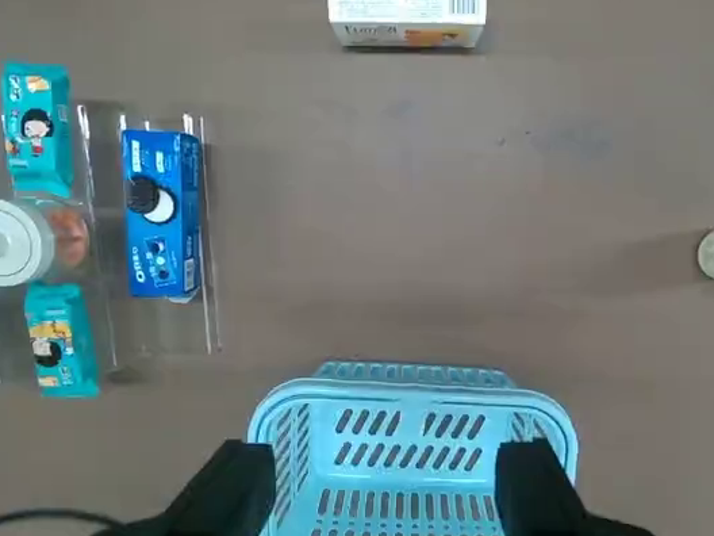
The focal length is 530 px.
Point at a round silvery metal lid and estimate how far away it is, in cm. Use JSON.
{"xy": [6, 244], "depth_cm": 46.4}
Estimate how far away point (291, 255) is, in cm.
64.9
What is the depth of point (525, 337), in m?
0.68
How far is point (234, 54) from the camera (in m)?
0.61
